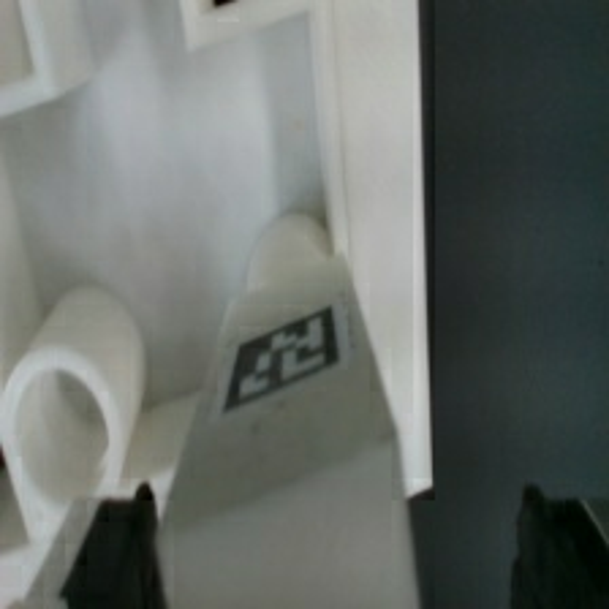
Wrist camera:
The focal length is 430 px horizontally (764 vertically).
camera range to pixel x=409, y=254 (mm) = 119
camera range to pixel x=588, y=471 (mm) = 179
camera range to pixel x=131, y=352 (mm) = 138
camera range to pixel x=4, y=129 (mm) = 127
camera range to pixel x=12, y=61 (mm) = 113
camera range to pixel x=4, y=341 (mm) = 121
